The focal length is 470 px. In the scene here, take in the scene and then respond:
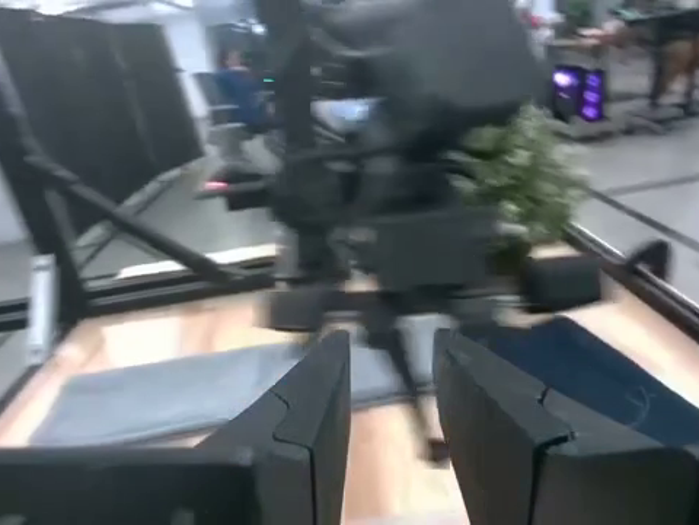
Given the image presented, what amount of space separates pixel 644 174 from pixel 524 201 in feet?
12.161

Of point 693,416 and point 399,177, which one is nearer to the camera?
point 399,177

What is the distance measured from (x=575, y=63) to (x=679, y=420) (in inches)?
194.63

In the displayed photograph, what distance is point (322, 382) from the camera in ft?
0.251

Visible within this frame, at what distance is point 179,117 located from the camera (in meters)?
4.775

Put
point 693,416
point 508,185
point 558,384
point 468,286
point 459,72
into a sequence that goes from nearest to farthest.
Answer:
point 459,72, point 468,286, point 693,416, point 558,384, point 508,185

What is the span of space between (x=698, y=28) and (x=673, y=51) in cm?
24.0

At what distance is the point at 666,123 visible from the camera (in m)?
4.463

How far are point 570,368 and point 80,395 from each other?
0.500 meters

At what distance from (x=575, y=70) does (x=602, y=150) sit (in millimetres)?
835

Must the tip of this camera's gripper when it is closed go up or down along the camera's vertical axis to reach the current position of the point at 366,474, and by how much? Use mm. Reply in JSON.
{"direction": "down", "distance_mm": 150}

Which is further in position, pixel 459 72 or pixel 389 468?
pixel 389 468

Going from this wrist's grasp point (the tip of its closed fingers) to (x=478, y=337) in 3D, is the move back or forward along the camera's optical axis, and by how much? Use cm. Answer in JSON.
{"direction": "forward", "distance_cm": 14.7}

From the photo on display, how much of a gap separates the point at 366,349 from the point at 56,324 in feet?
1.463

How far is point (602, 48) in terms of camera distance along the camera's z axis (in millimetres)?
4388

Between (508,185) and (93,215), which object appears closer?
(508,185)

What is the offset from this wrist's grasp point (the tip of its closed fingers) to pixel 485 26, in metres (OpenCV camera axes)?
(0.050, -0.121, 0.096)

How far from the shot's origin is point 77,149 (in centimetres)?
358.6

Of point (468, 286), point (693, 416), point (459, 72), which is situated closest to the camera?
point (459, 72)

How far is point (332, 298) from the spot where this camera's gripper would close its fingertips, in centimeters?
15.5

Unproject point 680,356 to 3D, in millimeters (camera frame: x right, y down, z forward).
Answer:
(312, 88, 442)

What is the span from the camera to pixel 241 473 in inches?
1.37

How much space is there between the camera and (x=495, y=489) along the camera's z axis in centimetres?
7.2

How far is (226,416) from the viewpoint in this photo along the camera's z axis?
0.445 m

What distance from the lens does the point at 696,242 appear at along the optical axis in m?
2.495

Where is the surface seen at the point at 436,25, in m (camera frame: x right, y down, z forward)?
(0.037, -0.101, 0.201)

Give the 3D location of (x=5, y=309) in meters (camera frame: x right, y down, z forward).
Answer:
(-0.527, 0.072, 0.711)
